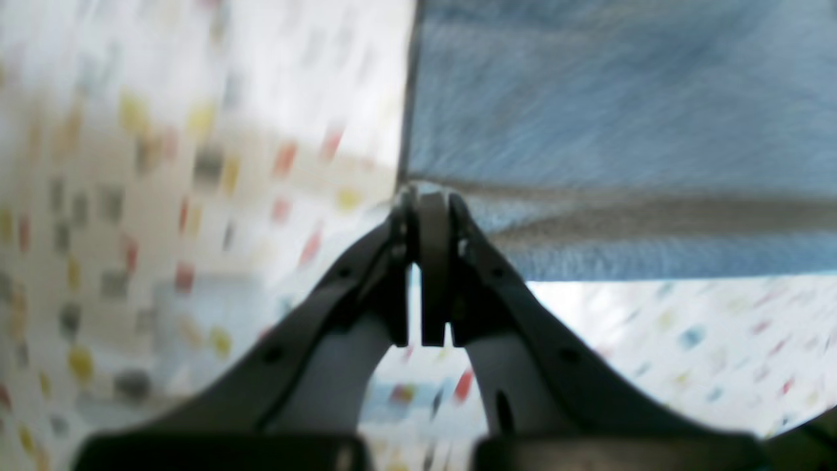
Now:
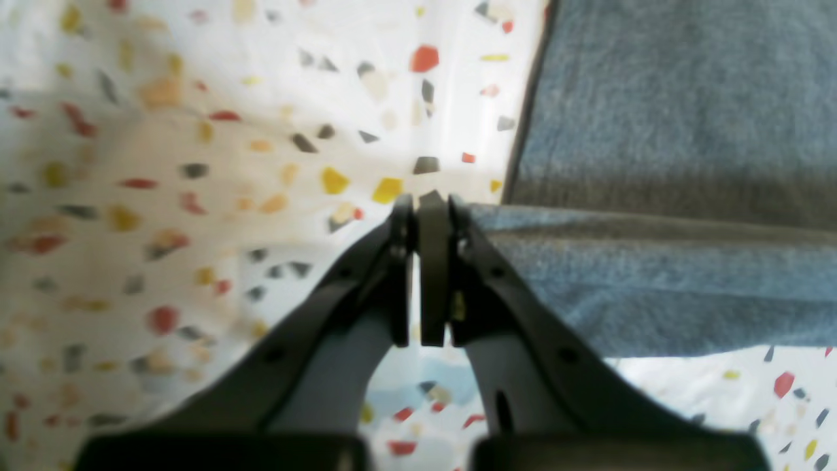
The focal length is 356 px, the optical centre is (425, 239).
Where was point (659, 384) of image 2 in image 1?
hidden
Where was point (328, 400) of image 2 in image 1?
on the gripper
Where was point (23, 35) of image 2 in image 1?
out of view
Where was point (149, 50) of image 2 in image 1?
out of view
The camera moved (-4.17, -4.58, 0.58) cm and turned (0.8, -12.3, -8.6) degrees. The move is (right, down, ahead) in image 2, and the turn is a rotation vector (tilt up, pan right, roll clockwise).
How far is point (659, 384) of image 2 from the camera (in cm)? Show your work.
In image 1: hidden, so can't triangulate
Estimated depth ≈ 16.8 cm
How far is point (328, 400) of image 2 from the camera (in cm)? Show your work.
In image 1: it moves with the camera, so can't triangulate
Estimated depth ≈ 7.2 cm
